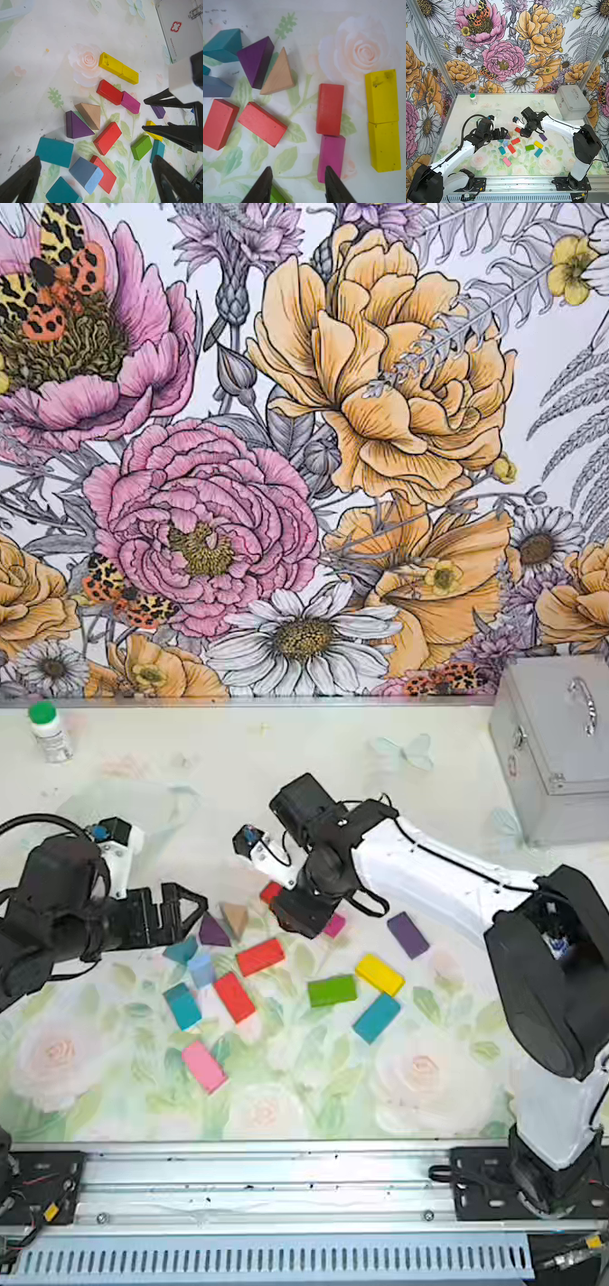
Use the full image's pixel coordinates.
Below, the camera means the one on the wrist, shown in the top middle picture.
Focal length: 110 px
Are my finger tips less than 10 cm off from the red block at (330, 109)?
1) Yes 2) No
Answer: 1) Yes
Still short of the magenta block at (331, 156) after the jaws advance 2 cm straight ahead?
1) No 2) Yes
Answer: 2) Yes
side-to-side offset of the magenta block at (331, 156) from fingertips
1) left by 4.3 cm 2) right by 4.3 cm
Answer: 2) right by 4.3 cm
